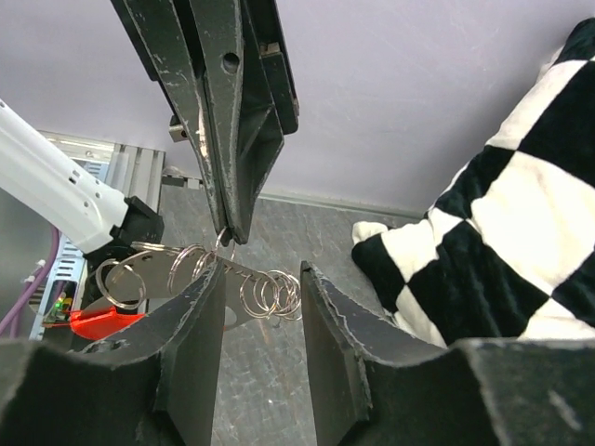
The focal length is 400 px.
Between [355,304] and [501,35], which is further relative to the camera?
[501,35]

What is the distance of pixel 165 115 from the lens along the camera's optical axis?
0.689m

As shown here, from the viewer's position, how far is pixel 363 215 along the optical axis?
2.703 ft

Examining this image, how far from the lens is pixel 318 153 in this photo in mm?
803

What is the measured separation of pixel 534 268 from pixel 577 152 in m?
0.163

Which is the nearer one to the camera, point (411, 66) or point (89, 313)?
point (89, 313)

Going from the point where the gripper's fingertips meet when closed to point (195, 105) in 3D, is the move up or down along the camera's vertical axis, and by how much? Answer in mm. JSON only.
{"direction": "up", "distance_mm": 71}

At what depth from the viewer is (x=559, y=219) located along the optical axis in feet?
1.769

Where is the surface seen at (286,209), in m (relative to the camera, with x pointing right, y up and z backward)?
(-0.022, 0.025, -0.758)

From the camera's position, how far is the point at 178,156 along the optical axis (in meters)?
0.751

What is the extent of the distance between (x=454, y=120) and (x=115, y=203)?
644 millimetres

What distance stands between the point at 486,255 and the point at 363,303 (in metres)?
0.202

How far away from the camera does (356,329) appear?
0.284 ft

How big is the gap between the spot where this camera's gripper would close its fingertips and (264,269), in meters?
0.498

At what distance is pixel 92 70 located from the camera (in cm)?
60.8

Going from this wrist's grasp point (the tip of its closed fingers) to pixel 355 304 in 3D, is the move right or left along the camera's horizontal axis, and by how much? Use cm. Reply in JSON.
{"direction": "right", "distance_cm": 2.8}

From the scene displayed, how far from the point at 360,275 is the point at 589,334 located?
0.318m

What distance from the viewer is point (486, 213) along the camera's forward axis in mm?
592

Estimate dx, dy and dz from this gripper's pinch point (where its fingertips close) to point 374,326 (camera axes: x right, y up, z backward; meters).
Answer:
(0.030, -0.005, 0.060)

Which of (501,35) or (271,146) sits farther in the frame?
(501,35)

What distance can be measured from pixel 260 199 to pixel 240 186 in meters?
0.568

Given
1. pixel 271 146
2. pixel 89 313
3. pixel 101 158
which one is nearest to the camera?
pixel 271 146

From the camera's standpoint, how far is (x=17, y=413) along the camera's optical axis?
30 millimetres

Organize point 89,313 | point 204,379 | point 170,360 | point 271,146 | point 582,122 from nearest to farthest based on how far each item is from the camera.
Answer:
point 170,360 → point 204,379 → point 271,146 → point 89,313 → point 582,122

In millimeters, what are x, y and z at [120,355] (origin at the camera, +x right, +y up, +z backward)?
(-31, -23, -67)

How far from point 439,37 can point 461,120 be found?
7.37 inches

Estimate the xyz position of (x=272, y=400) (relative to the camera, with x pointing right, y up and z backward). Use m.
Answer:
(-0.032, -0.225, -0.505)
